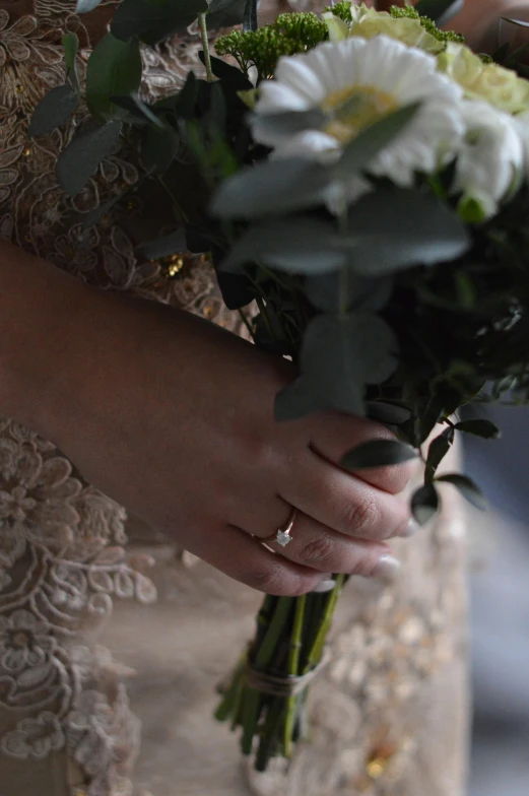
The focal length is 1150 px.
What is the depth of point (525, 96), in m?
0.550
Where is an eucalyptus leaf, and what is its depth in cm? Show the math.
Pixel: (289, 247)
Opposite edges: (229, 252), (341, 244)
Span in pixels = √((341 − 229)² + (252 − 244)²) = 112 px
Real span ≈ 4.7 cm
Distance = focal length × real span / span in pixels = 1150 × 4.7 / 112 = 48.3 cm
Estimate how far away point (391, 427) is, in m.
0.670
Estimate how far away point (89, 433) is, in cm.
69.0
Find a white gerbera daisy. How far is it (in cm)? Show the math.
Pixel: (365, 103)
Opposite edges: (261, 92), (460, 117)
Span in pixels = √((460 − 261)² + (117 − 92)²) = 201 px
Real span ≈ 8.9 cm
Distance = focal length × real span / span in pixels = 1150 × 8.9 / 201 = 50.9 cm
